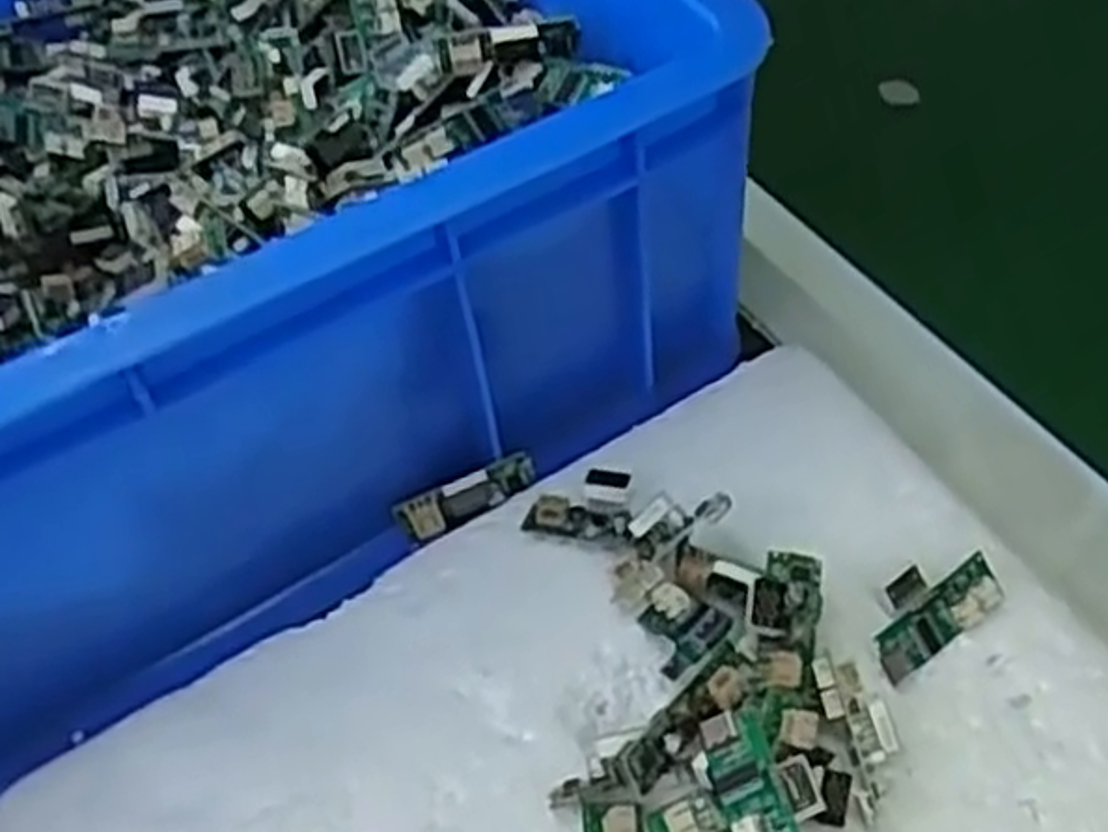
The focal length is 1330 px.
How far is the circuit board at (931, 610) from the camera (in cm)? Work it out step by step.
Edge pixels: (879, 661), (994, 575)
Real size ≈ 3.7 cm
Size in the image = √((994 - 879)² + (661 - 575)²) = 144 px
Depth = focal length × real size / size in the image = 1330 × 3.7 / 144 = 34.2 cm
